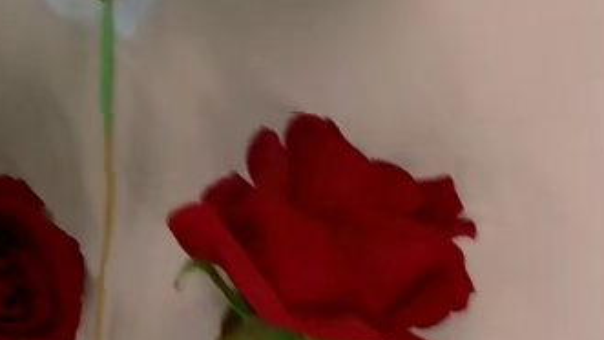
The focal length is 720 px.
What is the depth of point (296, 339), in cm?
23.4
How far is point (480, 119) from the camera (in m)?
0.25
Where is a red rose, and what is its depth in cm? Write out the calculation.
Position in the image: (334, 238)
Opposite edges: (217, 183), (467, 303)
Apparent size = √((467 - 217)² + (303 - 183)²) = 277 px
Real size ≈ 8.3 cm
Depth = focal length · real size / apparent size = 720 · 8.3 / 277 = 21.6 cm
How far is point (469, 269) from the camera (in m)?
0.26
